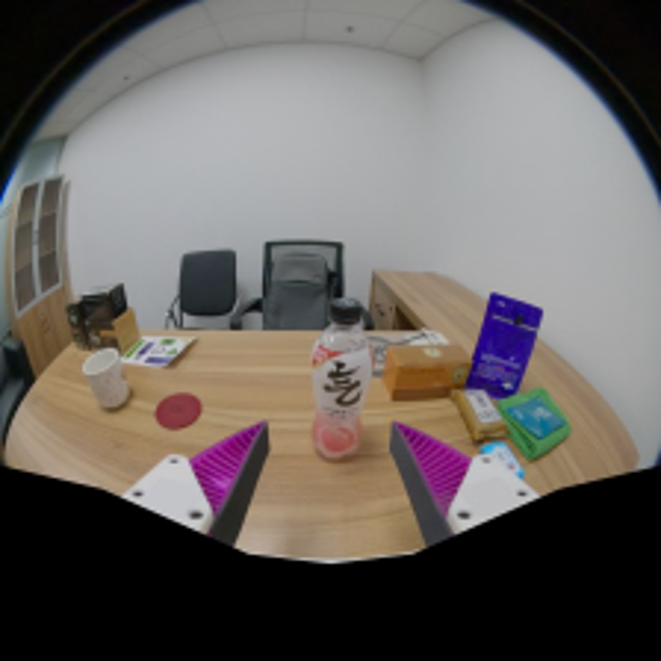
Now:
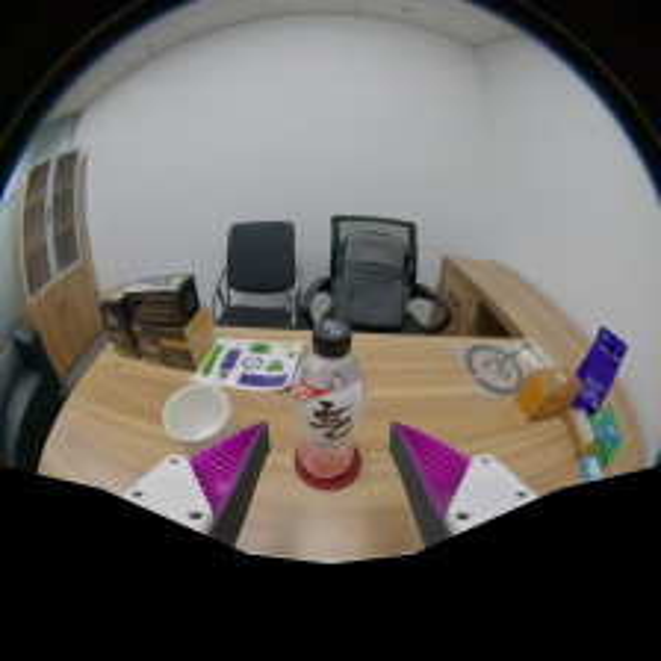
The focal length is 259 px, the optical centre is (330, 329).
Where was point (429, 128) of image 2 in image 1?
[363, 151]
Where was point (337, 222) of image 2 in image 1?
[270, 248]
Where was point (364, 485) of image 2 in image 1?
[196, 428]
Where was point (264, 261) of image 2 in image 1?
[209, 286]
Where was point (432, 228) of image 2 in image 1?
[369, 248]
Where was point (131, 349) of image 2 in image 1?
[84, 342]
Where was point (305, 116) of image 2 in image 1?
[248, 151]
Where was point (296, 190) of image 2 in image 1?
[240, 221]
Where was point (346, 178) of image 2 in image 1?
[284, 207]
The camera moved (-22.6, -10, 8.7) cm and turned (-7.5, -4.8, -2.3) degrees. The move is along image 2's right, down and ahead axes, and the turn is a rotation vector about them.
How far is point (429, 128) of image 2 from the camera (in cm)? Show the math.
Same point in image 1: (363, 151)
Lens distortion: too large to triangulate
Depth by eye ≈ 109.4 cm
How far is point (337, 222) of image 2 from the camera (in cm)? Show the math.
Same point in image 1: (270, 248)
Lens distortion: too large to triangulate
Depth by eye ≈ 115.7 cm
